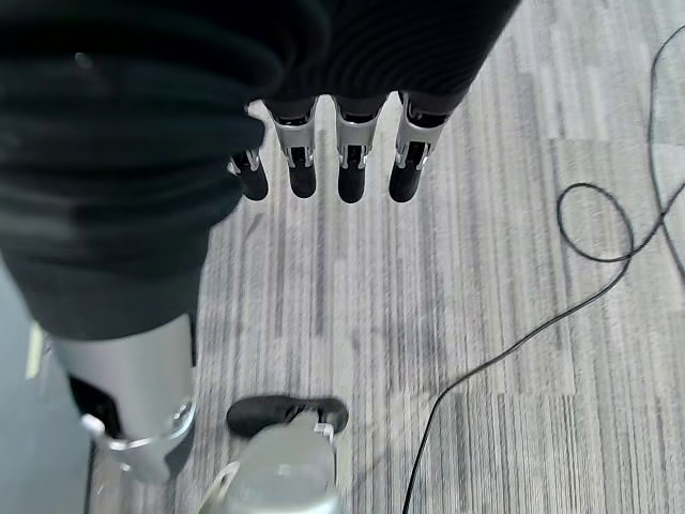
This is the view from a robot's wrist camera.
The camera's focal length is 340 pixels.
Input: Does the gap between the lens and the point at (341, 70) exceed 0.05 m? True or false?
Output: true
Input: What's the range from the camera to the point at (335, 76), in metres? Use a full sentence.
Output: The camera sees the point at (335, 76) at a depth of 0.075 m.
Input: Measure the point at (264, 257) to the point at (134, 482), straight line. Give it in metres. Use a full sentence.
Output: The Euclidean distance from the point at (264, 257) to the point at (134, 482) measures 0.381 m.
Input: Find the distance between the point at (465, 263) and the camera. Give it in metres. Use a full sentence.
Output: The depth at the point at (465, 263) is 0.572 m.
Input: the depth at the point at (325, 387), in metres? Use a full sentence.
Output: The point at (325, 387) lies at roughly 0.531 m from the camera.
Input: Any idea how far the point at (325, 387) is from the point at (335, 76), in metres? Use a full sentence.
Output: The 3D distance between the point at (325, 387) and the point at (335, 76) comes to 0.507 m.
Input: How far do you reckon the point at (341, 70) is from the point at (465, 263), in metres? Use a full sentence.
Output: Taking depth into account, the point at (341, 70) and the point at (465, 263) are 0.550 m apart.
